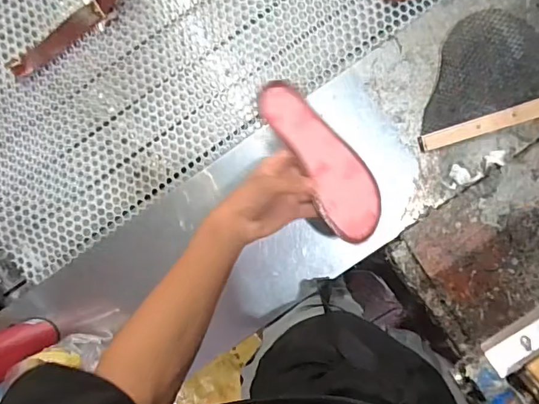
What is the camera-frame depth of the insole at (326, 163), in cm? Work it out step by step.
Opposite edges: (274, 82), (368, 239)
Physical size across the view ≈ 22.9 cm
Size in pixels = √((368 − 274)² + (239 − 82)²) = 183 px
Focal length ≈ 470 px
Depth = focal length × physical size ÷ size in pixels = 470 × 22.9 ÷ 183 = 58.8 cm
